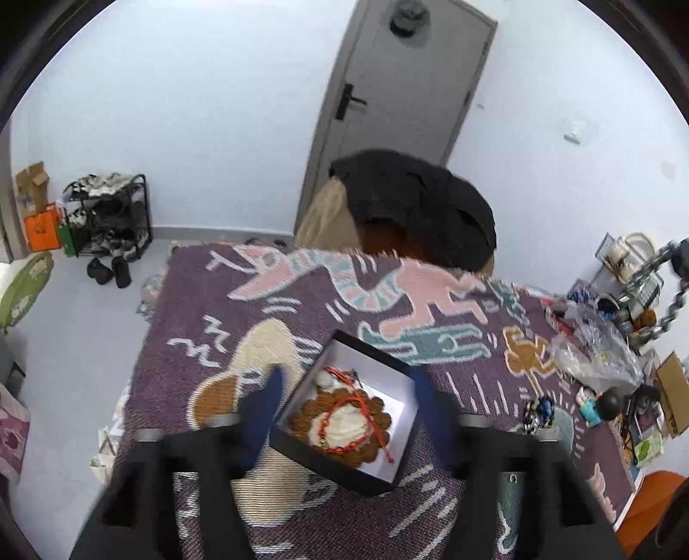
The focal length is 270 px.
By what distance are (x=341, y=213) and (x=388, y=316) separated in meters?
0.29

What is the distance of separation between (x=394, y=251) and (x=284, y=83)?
1.17 metres

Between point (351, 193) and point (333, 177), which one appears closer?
point (351, 193)

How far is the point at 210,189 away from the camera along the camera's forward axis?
4.495 ft

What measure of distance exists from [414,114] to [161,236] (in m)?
1.84

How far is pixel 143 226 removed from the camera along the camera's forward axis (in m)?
1.30

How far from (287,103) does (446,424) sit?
157.1cm

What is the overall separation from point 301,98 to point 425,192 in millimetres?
1077

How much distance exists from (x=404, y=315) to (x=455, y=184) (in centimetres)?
47.9

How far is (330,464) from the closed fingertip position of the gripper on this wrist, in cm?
9.4

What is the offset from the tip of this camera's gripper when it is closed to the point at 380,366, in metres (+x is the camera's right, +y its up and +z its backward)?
(0.033, -0.031, -0.124)

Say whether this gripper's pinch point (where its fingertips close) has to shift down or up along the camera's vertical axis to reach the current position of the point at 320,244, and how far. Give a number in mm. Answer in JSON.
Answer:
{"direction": "up", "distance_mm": 159}

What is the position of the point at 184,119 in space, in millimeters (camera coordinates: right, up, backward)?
(-907, 1006, -1010)

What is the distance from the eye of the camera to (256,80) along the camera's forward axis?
38.91 inches

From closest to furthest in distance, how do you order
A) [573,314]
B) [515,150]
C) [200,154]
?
[573,314] → [515,150] → [200,154]

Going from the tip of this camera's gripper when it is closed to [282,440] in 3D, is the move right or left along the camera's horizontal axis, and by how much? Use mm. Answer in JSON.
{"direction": "left", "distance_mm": 48}

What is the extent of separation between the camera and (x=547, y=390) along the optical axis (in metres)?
0.34

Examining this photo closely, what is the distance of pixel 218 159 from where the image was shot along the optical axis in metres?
1.25

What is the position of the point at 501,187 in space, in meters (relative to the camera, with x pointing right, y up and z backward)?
(0.803, 0.585, -1.120)

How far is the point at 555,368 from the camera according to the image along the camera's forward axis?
0.39 metres

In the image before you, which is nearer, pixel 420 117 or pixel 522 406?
pixel 522 406

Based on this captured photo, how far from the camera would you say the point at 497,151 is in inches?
43.74

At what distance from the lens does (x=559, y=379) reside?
0.37 m

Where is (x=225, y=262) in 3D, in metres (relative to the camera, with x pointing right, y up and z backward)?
(-0.173, 0.052, -0.348)

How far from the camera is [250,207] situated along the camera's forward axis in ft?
5.02

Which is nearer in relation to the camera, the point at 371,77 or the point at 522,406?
the point at 522,406

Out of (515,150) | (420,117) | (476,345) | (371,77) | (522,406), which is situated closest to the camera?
(522,406)
